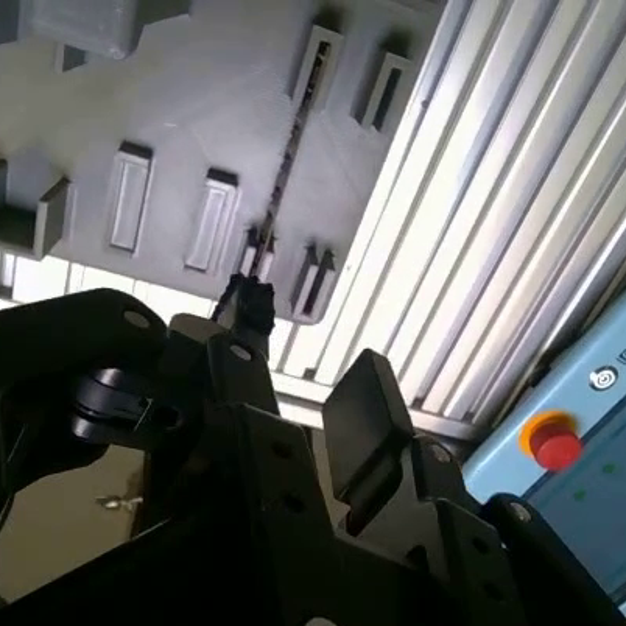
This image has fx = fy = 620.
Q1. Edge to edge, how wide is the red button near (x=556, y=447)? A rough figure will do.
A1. 3 centimeters

